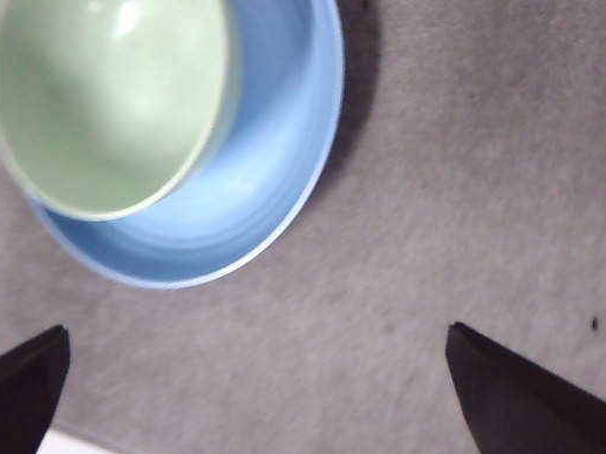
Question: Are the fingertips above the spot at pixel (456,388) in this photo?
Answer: yes

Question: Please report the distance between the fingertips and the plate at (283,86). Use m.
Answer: 0.16 metres

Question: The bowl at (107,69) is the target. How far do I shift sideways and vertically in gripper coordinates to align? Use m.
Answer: left: 0.09 metres, then up: 0.04 metres

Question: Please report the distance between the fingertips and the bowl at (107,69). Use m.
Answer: 0.23 metres

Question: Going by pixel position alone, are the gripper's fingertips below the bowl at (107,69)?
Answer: yes

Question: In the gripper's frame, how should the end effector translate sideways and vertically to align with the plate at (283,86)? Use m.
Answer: right: 0.01 metres, then up: 0.04 metres

